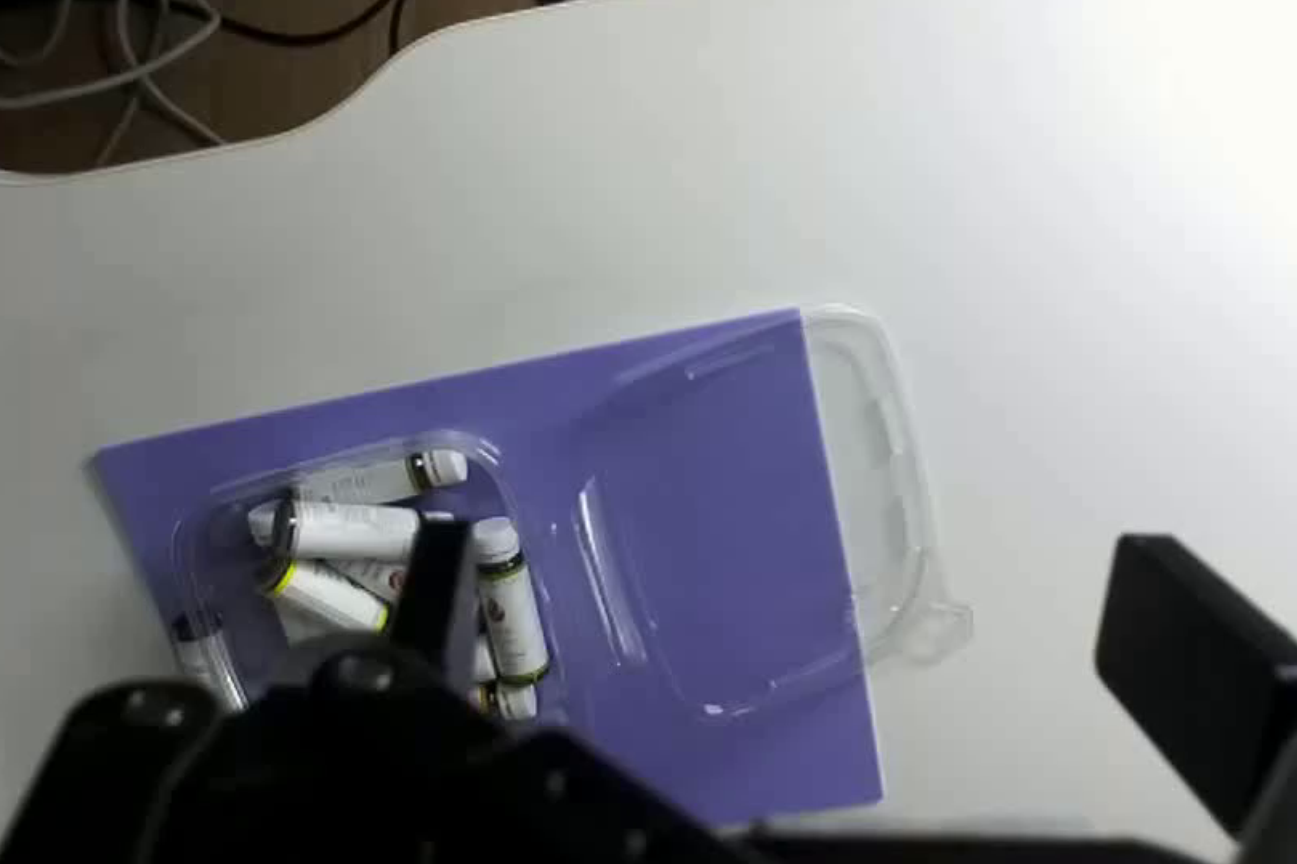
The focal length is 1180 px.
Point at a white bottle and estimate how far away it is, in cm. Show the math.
Pixel: (387, 481)
Edges: (298, 495), (467, 466)
Apparent span = √((467 - 298)² + (495 - 466)²) = 171 px
True span ≈ 7.5 cm
Depth = focal length × true span / apparent span = 1180 × 7.5 / 171 = 51.8 cm
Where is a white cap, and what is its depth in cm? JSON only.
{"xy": [501, 537], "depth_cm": 53.3}
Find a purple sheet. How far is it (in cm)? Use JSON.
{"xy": [658, 476], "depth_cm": 53.9}
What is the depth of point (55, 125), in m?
1.530
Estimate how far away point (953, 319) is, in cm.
50.9
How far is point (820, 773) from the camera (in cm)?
59.3
